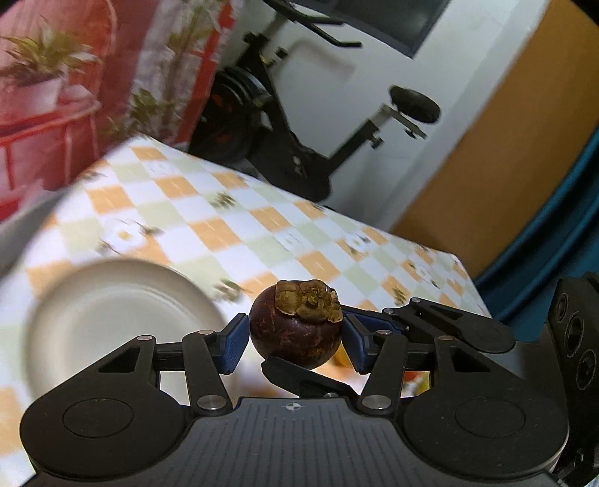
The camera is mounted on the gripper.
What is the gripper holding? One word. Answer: Mangosteen
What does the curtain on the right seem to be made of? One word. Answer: Fabric
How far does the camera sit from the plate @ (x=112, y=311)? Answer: 21.1 centimetres
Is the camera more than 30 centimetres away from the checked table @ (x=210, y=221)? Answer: yes
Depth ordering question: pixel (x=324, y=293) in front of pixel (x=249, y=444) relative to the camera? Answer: no
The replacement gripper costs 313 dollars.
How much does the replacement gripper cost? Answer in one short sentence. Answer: The replacement gripper costs 313 dollars.
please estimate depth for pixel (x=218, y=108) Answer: 104.4 centimetres
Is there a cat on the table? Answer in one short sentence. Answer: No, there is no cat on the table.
